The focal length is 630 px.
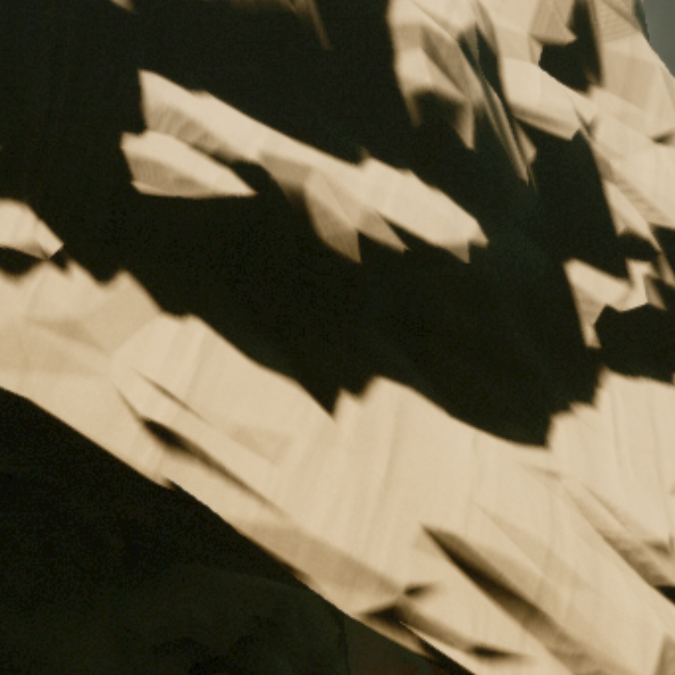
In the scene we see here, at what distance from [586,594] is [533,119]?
8.25 meters

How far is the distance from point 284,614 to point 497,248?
8.97 meters

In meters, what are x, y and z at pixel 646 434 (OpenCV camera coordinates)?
(5.53, 1.78, 11.49)

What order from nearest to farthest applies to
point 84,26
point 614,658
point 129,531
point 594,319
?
point 614,658, point 84,26, point 129,531, point 594,319

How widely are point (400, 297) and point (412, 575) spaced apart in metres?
4.48

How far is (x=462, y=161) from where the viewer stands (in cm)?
1078

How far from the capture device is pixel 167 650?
465 inches

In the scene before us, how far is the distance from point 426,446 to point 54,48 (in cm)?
827

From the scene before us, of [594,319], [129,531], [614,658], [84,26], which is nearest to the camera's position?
[614,658]

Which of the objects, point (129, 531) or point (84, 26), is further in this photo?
point (129, 531)

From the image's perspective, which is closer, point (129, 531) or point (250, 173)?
point (250, 173)

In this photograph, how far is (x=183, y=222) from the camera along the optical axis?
966cm

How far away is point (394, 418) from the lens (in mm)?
9654

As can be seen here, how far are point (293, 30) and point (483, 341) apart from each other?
19.0 feet

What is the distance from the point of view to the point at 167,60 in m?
9.96

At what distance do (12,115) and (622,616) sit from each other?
1202cm

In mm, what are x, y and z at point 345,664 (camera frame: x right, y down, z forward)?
(166, 7391, 13852)

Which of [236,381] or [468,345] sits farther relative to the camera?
[468,345]

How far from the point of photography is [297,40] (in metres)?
9.96

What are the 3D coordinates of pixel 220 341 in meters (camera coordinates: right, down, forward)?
(-1.81, 0.09, 9.72)

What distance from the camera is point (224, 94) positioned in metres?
9.97

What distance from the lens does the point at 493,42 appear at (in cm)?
1252

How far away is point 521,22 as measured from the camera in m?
13.3
